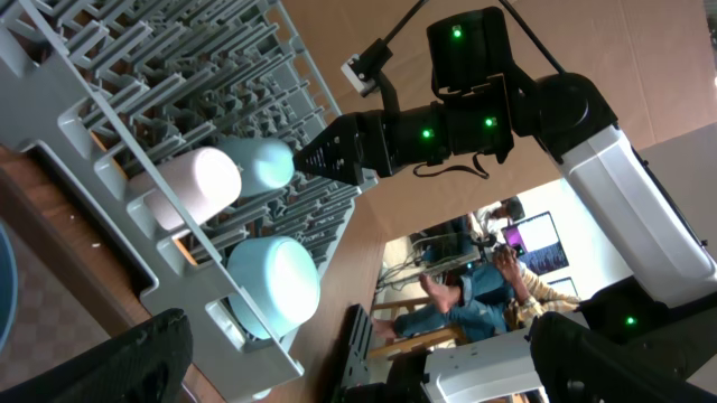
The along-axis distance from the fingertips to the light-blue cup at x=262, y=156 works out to 318 millimetres.
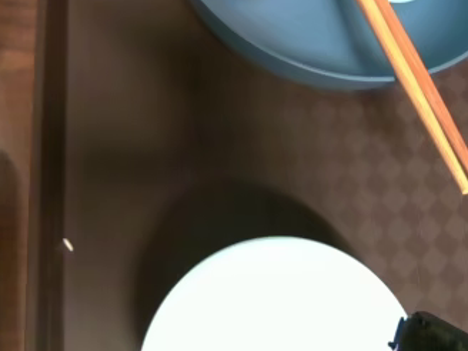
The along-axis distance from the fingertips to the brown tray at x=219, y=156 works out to 163 millimetres.
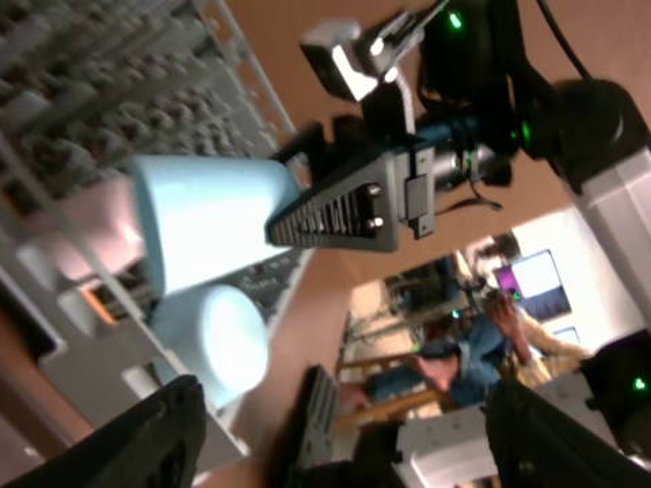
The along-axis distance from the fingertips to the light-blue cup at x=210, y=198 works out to 132 millimetres.
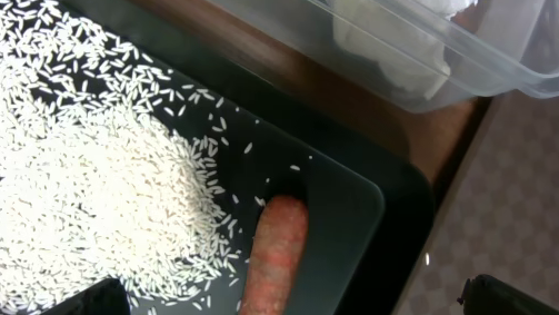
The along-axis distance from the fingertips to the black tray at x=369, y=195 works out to 123 millimetres.
